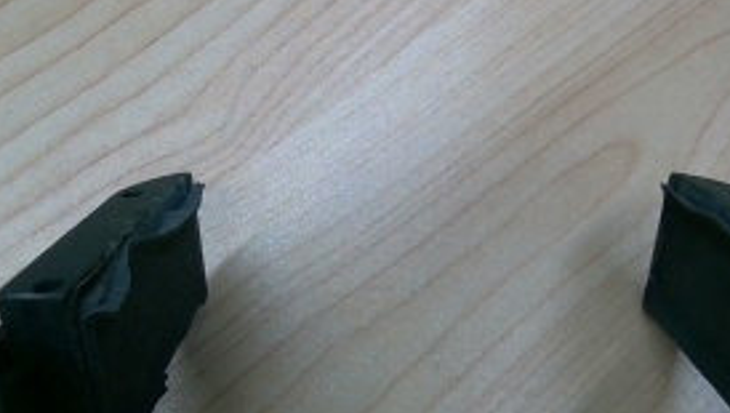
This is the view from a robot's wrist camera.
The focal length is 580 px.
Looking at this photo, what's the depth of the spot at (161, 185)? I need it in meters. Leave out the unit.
0.089
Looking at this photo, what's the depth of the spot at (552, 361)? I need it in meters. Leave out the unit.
0.095
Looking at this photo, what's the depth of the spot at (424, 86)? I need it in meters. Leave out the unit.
0.119
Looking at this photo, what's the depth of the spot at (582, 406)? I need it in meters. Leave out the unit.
0.091
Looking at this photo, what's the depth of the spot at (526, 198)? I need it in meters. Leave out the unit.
0.108
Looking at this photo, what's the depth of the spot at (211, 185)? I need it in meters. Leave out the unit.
0.111
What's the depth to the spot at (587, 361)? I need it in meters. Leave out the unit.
0.094
